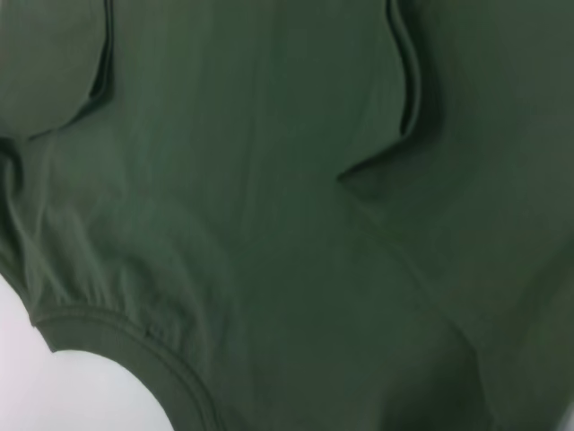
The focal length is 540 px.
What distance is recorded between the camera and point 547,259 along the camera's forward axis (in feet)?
0.614

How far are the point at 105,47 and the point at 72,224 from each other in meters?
0.117

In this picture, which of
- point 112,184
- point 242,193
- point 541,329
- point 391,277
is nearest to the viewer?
point 541,329

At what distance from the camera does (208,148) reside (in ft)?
0.959

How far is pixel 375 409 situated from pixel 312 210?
8.9 cm

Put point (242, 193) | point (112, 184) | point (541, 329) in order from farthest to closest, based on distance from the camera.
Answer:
1. point (112, 184)
2. point (242, 193)
3. point (541, 329)

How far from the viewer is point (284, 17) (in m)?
0.270

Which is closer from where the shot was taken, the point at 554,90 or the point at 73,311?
the point at 554,90

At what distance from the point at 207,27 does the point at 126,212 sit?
11.7cm

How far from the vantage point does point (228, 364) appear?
0.273 meters

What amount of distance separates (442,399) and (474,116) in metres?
0.108

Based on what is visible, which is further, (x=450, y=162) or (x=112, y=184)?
(x=112, y=184)

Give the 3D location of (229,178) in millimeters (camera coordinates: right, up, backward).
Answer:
(-32, 20, -281)

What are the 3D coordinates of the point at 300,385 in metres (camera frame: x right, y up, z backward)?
(0.004, -0.076, -0.246)

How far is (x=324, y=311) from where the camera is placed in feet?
0.790

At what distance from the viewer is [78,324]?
34.4 centimetres

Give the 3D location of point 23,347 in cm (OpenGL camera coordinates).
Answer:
(-19.0, -9.2, -38.8)

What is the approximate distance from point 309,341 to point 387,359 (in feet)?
0.123

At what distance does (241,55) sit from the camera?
0.285 m

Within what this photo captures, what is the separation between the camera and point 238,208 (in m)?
0.275

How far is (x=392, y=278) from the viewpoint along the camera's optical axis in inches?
8.78

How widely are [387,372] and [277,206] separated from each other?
91 millimetres

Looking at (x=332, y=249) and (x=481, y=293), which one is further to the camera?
(x=332, y=249)
